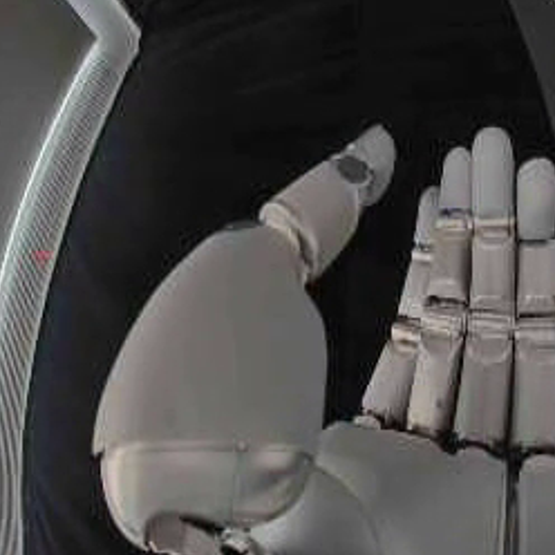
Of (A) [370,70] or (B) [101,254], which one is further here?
(B) [101,254]

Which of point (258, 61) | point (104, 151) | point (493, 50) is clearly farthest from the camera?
point (104, 151)

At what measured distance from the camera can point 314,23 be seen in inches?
34.96

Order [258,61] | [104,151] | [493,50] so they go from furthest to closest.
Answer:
[104,151] → [258,61] → [493,50]

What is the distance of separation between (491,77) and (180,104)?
104.2 centimetres

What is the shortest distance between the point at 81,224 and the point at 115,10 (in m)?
0.951

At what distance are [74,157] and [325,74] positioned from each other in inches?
46.50

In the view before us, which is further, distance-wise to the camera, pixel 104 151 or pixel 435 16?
pixel 104 151

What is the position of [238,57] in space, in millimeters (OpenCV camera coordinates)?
(-165, -630, 1011)

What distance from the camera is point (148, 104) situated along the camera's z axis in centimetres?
121.2

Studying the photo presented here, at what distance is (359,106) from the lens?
28.14 inches

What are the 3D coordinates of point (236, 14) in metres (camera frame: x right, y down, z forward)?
(-0.215, -0.877, 1.127)

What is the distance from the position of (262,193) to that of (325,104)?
25.7 cm

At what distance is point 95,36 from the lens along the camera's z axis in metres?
1.259

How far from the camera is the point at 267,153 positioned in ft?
2.650

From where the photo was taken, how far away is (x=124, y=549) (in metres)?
0.680

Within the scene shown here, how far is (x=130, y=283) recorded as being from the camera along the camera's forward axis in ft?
3.041

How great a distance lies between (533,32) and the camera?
0.831 ft

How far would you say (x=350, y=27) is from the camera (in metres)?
0.810

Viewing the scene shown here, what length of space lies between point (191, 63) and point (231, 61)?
249 millimetres

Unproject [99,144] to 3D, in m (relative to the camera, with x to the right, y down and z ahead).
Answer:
(-0.886, -0.489, 1.341)

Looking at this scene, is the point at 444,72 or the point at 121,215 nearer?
the point at 444,72

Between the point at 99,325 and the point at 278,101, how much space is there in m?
0.805
